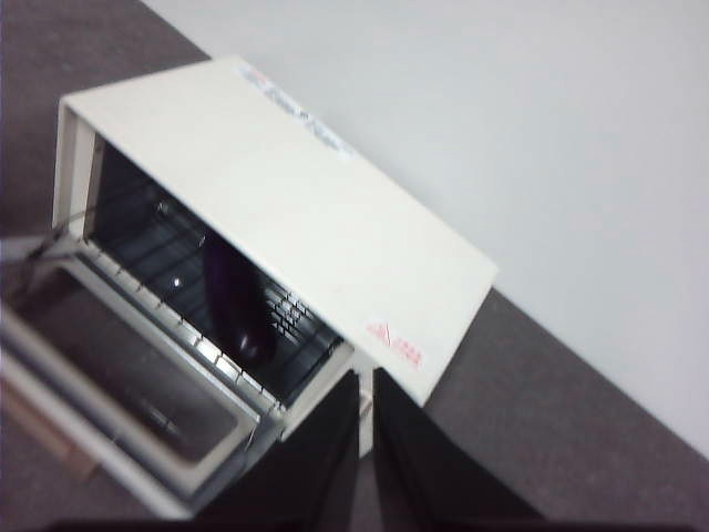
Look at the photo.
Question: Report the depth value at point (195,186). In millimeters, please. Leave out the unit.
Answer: 384

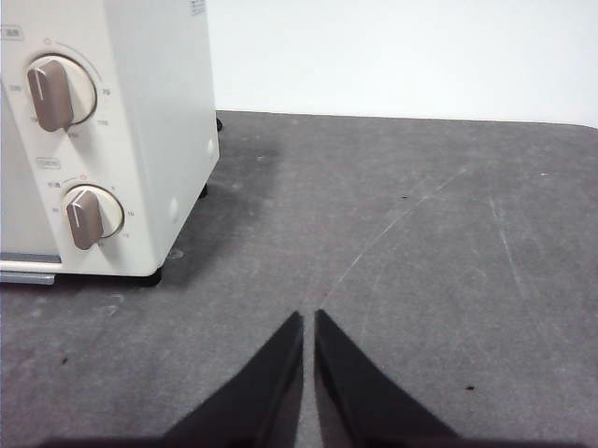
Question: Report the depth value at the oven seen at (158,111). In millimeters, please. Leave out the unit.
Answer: 269

